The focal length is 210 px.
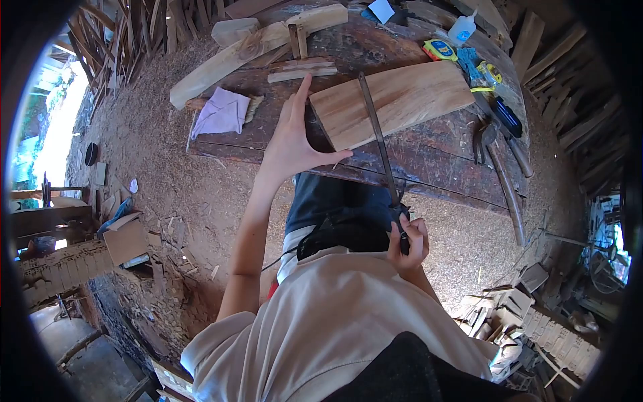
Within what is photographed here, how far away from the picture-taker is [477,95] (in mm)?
324

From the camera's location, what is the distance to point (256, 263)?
363mm

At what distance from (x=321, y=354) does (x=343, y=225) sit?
0.306 metres

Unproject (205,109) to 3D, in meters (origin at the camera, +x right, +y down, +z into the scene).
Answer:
(-0.214, -0.171, 0.295)

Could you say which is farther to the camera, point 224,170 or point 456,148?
point 224,170

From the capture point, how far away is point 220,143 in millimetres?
322

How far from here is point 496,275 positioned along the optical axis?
1270 mm

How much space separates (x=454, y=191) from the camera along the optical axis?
33.4 cm

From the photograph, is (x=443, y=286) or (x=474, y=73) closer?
(x=474, y=73)

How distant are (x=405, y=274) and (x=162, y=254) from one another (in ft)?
5.467

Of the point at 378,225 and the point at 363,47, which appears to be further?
the point at 378,225

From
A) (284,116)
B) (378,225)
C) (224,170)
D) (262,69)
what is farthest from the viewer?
(224,170)

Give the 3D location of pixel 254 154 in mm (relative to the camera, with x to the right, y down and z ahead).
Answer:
(-118, -83, 324)

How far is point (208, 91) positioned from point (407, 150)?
0.397 m

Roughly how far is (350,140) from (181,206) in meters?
1.350

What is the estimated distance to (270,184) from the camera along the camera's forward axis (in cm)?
29.9

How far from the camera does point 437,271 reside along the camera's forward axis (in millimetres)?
1241

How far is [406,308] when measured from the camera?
24.5cm

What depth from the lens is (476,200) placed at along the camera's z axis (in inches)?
13.22

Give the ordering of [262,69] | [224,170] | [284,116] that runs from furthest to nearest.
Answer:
[224,170]
[262,69]
[284,116]

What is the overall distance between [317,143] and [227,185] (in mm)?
1039

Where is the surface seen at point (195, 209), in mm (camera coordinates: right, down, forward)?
(-863, 35, 1178)

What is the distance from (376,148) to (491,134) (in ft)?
0.857
